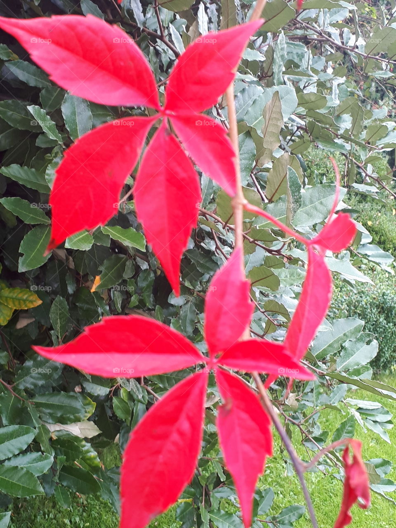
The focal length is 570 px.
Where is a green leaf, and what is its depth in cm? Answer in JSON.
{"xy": [64, 407], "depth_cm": 59.4}
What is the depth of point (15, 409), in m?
0.571
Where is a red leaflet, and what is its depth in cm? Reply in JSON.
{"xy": [167, 201], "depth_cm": 26.7}
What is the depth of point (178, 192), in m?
0.268
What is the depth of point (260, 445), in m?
0.248
